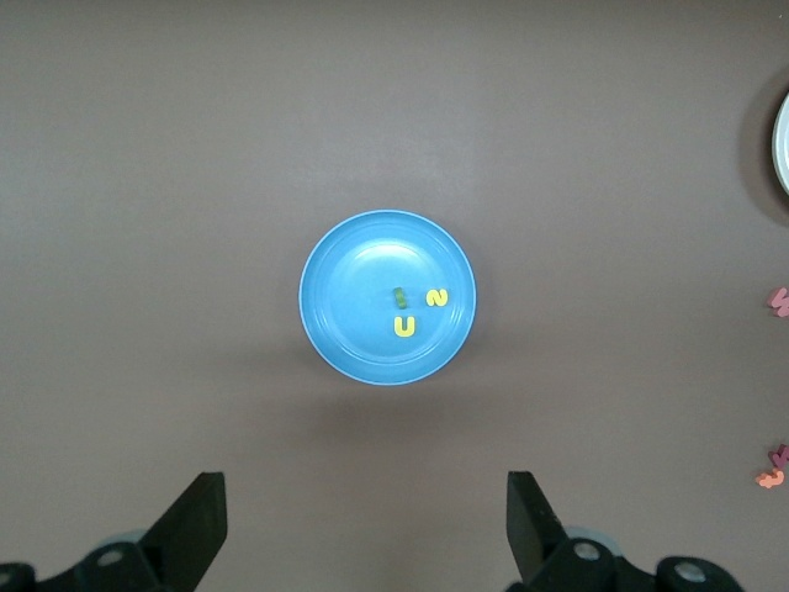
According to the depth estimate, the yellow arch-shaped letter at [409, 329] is 0.55 m from the camera.
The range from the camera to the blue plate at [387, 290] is 0.55 m.
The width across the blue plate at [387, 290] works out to 0.20 m.
